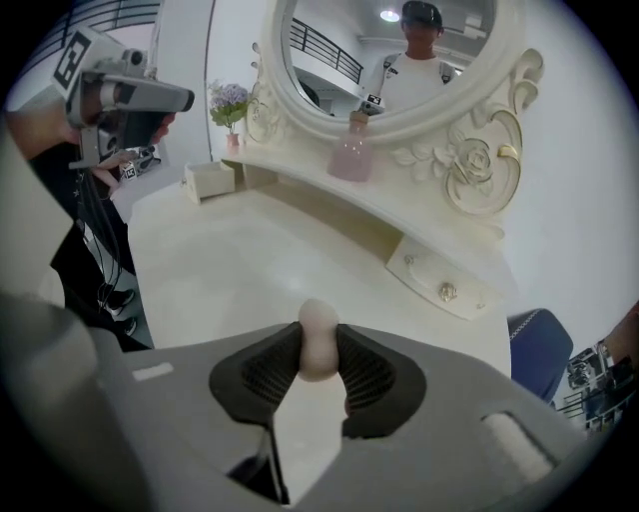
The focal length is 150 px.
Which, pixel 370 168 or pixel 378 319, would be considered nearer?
pixel 378 319

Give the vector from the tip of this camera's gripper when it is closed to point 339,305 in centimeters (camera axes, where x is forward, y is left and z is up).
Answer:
(7.3, -3.3, -1.2)

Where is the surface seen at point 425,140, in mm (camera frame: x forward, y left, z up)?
(179, -171, 180)

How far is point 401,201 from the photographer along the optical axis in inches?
8.27

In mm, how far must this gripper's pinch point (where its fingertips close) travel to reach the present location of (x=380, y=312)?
113

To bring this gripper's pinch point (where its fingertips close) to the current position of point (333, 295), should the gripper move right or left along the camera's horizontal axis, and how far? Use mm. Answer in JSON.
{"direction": "right", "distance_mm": 26}

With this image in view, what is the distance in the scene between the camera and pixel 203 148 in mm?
627

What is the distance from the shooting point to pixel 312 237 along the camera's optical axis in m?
0.26

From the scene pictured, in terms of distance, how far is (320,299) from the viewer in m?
0.18

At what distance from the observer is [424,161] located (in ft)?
0.65

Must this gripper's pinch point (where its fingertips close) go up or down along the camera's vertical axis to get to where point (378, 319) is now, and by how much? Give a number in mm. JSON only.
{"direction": "down", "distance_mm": 30}

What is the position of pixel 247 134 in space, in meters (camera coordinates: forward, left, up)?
(0.401, 0.240, 0.394)

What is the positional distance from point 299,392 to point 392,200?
260mm

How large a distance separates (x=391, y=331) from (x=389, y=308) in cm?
3.1

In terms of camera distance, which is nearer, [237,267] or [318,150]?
[237,267]

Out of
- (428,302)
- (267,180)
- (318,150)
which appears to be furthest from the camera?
(267,180)

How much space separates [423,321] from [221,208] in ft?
1.40

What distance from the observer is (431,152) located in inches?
7.24

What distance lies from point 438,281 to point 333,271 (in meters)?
0.15

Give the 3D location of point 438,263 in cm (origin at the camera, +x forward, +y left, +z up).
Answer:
(16.5, -15.4, -1.4)

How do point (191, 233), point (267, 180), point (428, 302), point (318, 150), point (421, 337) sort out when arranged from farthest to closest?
point (267, 180) → point (318, 150) → point (191, 233) → point (428, 302) → point (421, 337)

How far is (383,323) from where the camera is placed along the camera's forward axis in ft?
0.55

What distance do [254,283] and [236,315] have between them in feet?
0.15

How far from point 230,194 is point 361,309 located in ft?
1.29

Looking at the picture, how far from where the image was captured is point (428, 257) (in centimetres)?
17.1

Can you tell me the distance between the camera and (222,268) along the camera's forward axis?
19.4 centimetres

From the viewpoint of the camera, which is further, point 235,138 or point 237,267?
point 235,138
